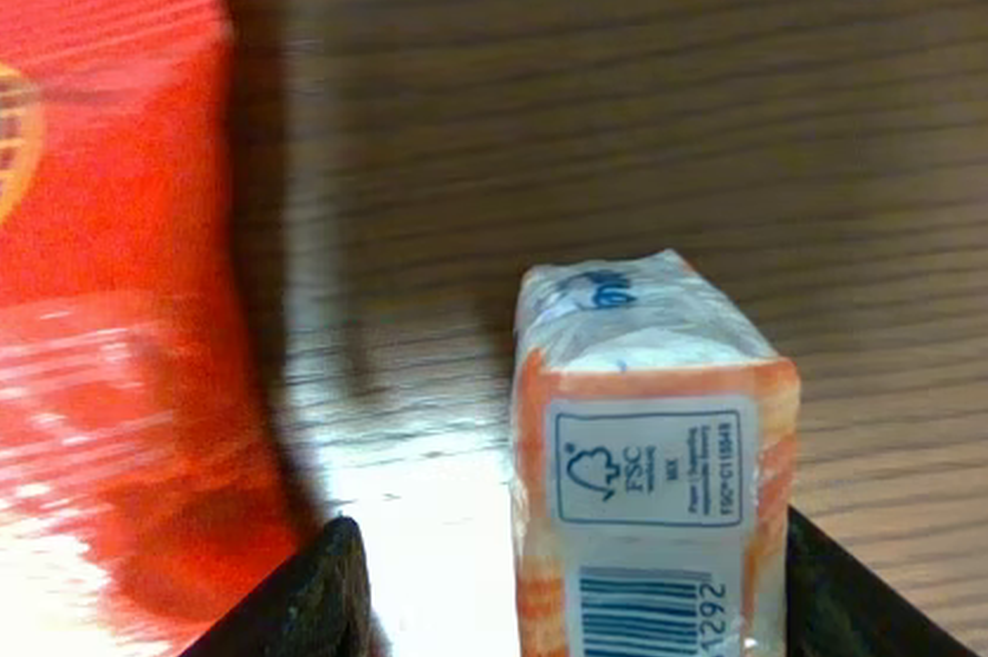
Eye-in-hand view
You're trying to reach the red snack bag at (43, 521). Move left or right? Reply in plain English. The lateral correction needed for the red snack bag at (43, 521) is to the left.
